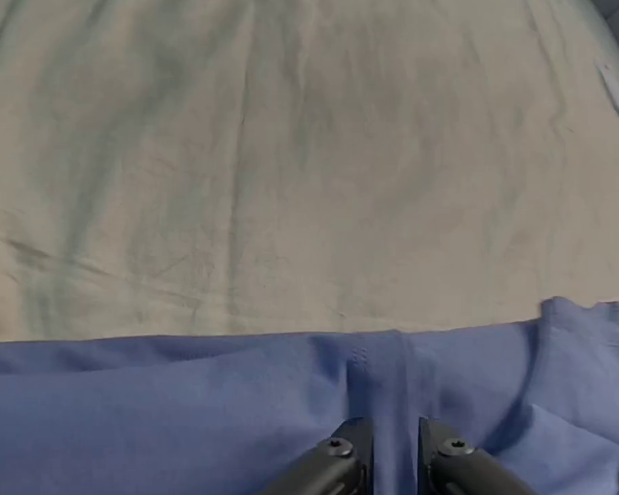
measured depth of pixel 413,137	0.215 metres
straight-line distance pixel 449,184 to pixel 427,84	0.078 metres
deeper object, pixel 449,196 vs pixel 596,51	Pixel 596,51
